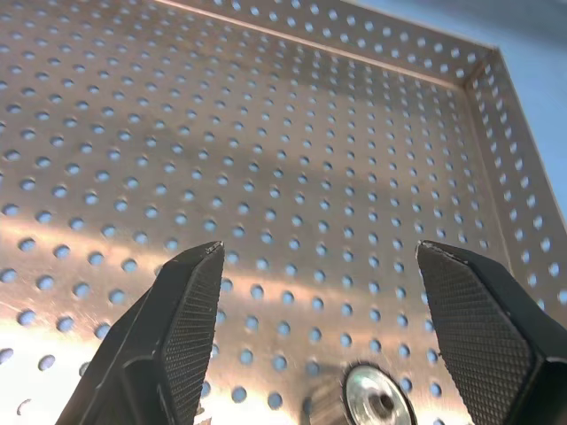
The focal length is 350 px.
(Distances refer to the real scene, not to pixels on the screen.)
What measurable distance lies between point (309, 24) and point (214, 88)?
4.55 inches

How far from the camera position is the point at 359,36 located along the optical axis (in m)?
0.32

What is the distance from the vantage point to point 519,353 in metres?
0.06

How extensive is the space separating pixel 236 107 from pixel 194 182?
0.08 m

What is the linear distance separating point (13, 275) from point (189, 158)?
112mm

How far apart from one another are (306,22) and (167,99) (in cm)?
15.0

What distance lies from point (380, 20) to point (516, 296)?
30.4 cm

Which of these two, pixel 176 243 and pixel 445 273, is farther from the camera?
pixel 176 243

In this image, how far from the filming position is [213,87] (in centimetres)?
26.5

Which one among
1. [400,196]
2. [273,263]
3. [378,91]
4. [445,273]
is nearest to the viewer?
[445,273]

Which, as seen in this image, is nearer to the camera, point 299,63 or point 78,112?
point 78,112

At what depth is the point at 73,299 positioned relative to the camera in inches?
6.59

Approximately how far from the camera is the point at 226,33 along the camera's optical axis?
0.30 m

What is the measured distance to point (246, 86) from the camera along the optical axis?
0.902 feet

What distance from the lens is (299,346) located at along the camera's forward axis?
7.21 inches

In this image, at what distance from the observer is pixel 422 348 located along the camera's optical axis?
0.664 ft

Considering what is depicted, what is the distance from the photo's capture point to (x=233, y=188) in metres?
0.22

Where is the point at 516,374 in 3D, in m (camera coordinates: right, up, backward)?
(0.042, -0.029, -0.061)

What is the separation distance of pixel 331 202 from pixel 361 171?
0.138ft

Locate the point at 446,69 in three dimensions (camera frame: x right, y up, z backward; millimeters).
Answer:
(164, 141, -341)

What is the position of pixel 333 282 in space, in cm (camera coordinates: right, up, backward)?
(3.2, -4.2, -20.8)

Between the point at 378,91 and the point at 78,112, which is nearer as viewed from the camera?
the point at 78,112

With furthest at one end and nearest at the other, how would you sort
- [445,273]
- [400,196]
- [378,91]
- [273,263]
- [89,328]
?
[378,91], [400,196], [273,263], [89,328], [445,273]
